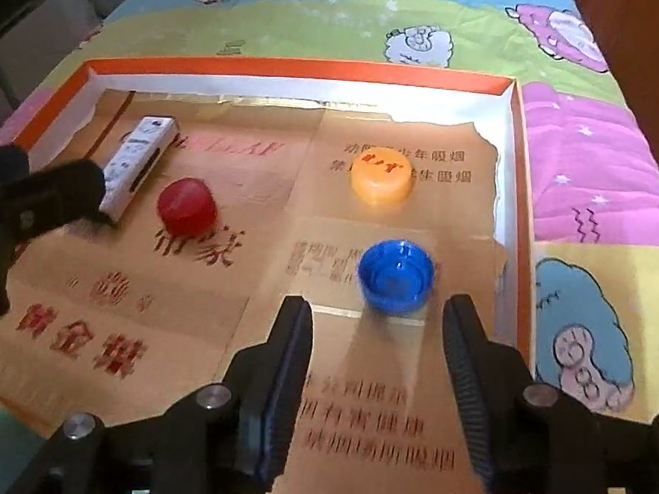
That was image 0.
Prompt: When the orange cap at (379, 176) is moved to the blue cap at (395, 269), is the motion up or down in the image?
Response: down

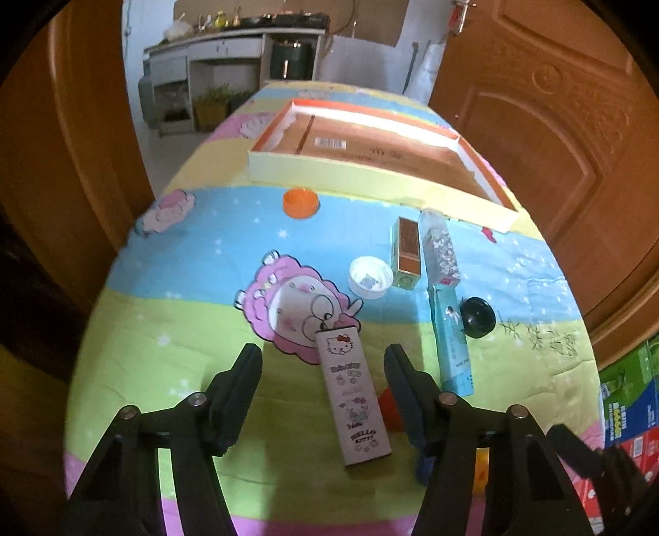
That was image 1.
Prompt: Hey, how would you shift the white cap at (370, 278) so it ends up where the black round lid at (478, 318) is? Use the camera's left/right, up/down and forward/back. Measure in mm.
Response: right: 81 mm, then down: 28 mm, then back: 8 mm

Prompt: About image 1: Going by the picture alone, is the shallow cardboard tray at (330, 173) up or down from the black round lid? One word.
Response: up

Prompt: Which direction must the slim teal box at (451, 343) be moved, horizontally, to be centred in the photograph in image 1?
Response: left

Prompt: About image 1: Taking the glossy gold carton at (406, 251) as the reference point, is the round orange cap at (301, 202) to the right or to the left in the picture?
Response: left

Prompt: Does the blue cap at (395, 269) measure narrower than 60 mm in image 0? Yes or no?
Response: yes

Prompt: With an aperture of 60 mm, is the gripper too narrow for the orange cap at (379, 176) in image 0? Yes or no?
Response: no

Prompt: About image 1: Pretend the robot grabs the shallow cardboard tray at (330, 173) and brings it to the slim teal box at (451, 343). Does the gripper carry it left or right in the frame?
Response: right

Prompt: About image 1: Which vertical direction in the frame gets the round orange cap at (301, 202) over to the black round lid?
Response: down

